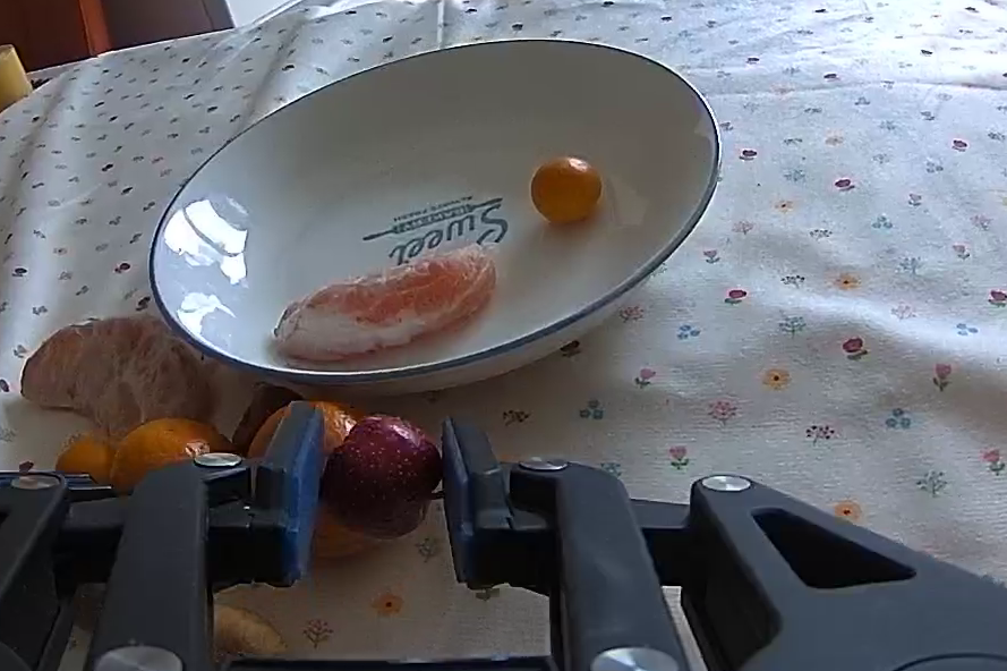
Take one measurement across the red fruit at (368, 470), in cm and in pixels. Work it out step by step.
Physical size ≈ 1.6 cm
Opposite edges: (332, 453), (429, 498)
Size in pixels = sqrt((429 - 332)^2 + (498 - 453)^2) = 107 px
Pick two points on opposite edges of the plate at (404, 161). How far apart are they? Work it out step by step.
Physical size ≈ 19.4 cm
Opposite edges: (152, 286), (718, 154)
Size in pixels = sqrt((718 - 152)^2 + (286 - 154)^2) = 581 px
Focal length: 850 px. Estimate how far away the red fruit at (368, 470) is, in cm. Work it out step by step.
Depth = focal length * physical size / size in pixels = 850 * 1.6 / 107 = 12.7 cm
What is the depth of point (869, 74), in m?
0.335
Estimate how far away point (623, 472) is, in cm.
21.5
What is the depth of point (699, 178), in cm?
25.4
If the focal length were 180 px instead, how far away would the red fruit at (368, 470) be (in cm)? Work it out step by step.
Depth = focal length * physical size / size in pixels = 180 * 1.6 / 107 = 2.7 cm
